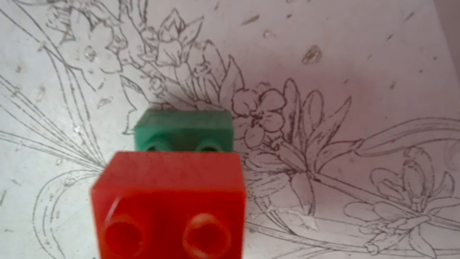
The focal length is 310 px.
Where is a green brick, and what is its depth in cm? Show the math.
Pixel: (167, 131)
Edges: (134, 130), (233, 130)
Apparent size = 233 − 134 = 99 px
Actual size ≈ 3.2 cm
Distance from the camera = focal length × actual size / apparent size = 310 × 3.2 / 99 = 10.0 cm
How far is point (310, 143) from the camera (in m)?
0.118
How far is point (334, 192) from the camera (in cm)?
12.5
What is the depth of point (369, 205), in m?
0.127
